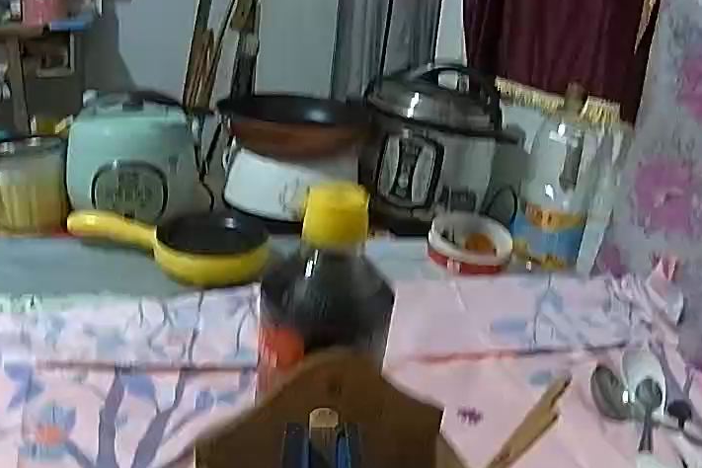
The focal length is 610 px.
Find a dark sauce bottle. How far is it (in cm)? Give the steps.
Pixel: (322, 296)
Edges: (261, 286), (390, 286)
Size in the image = 390 - 261 = 129 px
Real size ≈ 7.1 cm
Depth = focal length × real size / size in the image = 610 × 7.1 / 129 = 33.6 cm
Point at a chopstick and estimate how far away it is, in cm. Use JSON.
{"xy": [498, 465], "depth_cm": 28.0}
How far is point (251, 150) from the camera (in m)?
0.93
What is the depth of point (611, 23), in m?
0.67
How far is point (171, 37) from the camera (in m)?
2.23
